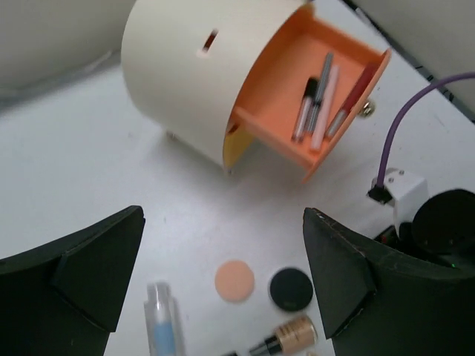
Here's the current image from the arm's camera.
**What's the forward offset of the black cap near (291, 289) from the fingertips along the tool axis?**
6.2 cm forward.

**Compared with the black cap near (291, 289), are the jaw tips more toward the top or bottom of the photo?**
The jaw tips are nearer the top of the photo than the black cap near (291, 289).

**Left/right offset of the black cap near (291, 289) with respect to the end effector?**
It comes to 9.0 cm to the right.

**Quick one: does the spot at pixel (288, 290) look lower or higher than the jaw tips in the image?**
The spot at pixel (288, 290) is lower in the image.

